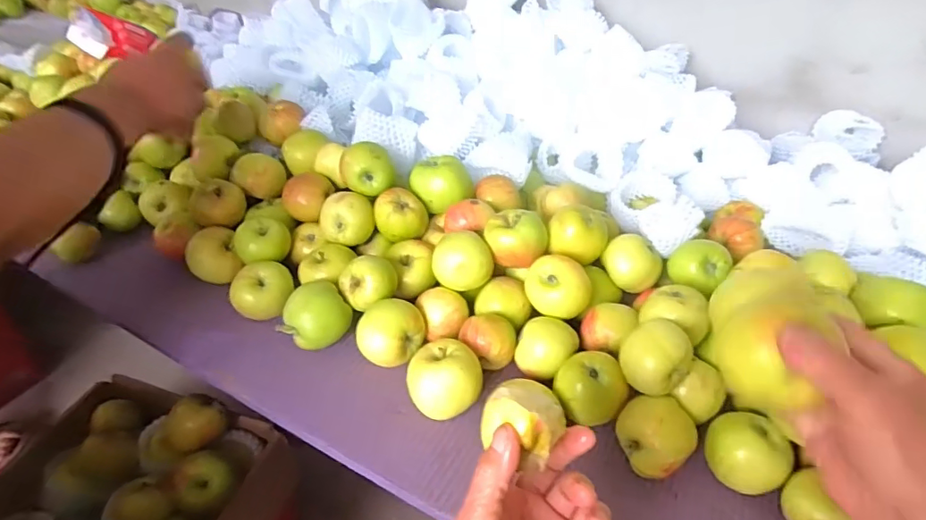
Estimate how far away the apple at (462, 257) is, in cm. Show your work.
Opposite edges: (431, 261), (494, 261)
Actual size ~ 6.7 cm
Size in the image = 494 - 431 = 63 px
Focal length ~ 520 px
Depth = focal length * actual size / size in the image = 520 * 6.7 / 63 = 55.3 cm
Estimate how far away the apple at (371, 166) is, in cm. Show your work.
Opposite edges: (339, 169), (395, 169)
Actual size ~ 6.5 cm
Size in the image = 395 - 339 = 56 px
Depth = focal length * actual size / size in the image = 520 * 6.5 / 56 = 60.4 cm
